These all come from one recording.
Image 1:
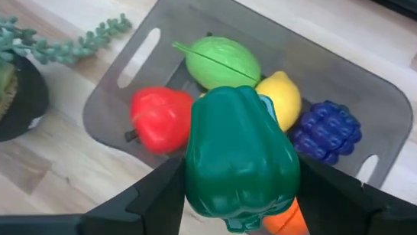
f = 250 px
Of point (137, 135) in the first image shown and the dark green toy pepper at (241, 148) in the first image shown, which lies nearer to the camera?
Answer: dark green toy pepper at (241, 148) in the first image shown
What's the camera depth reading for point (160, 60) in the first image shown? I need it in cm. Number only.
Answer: 26.8
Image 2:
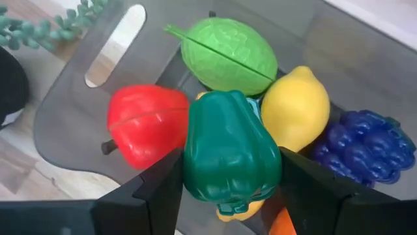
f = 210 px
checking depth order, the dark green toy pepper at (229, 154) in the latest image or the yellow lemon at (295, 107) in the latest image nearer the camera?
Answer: dark green toy pepper
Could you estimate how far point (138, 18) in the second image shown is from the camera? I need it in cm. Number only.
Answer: 19.3
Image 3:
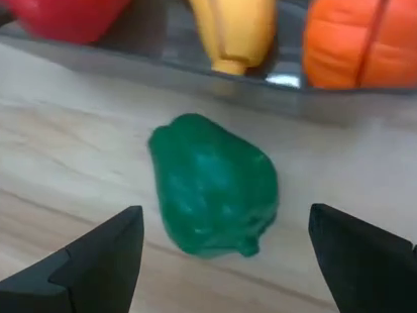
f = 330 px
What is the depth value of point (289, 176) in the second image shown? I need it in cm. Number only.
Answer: 8.8
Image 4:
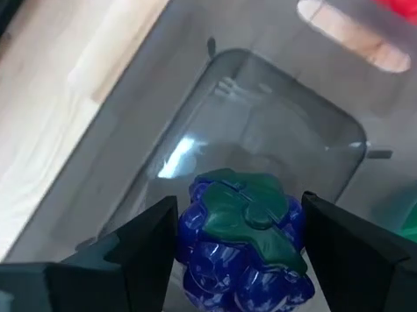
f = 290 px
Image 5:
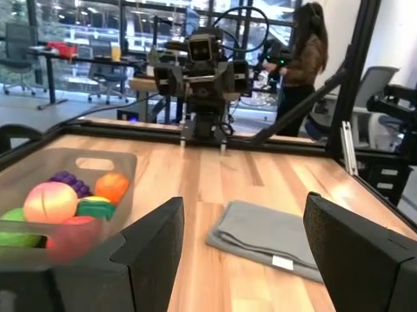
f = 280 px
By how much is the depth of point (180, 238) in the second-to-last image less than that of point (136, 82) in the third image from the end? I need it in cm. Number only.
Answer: 7.6
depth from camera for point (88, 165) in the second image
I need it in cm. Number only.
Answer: 19.2
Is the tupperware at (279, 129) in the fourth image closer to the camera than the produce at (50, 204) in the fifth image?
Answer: Yes.
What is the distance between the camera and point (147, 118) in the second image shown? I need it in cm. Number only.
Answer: 13.1
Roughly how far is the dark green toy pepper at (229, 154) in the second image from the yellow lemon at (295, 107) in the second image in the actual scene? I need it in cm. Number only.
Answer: 6.9
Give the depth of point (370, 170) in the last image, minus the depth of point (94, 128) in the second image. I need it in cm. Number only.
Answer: 59.0
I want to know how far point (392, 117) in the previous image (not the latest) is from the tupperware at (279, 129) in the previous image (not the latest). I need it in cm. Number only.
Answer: 7.6
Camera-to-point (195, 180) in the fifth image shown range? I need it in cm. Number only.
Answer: 55.9
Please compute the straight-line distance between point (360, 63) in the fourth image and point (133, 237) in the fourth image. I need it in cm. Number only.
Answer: 18.7
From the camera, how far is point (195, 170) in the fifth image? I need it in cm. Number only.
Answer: 60.1
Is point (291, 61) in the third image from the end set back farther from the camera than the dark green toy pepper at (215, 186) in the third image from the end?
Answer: Yes.
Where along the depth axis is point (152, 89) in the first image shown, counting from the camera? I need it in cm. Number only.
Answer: 21.2
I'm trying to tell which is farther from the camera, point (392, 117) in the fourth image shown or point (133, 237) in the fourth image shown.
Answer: point (392, 117) in the fourth image shown
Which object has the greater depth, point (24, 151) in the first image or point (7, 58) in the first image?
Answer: point (24, 151) in the first image
